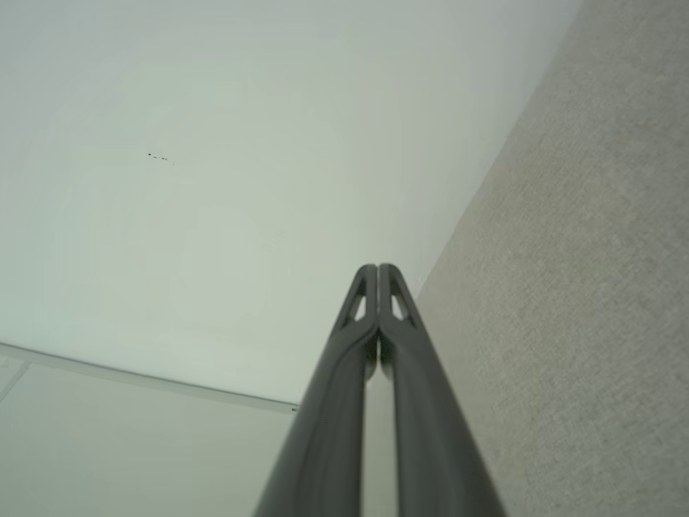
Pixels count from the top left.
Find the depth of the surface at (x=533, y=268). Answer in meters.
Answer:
0.248
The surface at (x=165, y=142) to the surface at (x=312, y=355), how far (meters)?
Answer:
0.600
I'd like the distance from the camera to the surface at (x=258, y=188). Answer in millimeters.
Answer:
679
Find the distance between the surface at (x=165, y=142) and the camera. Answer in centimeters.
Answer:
65.5
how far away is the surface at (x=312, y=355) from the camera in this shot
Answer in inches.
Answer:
37.2
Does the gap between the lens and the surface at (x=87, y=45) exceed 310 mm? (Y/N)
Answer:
Y
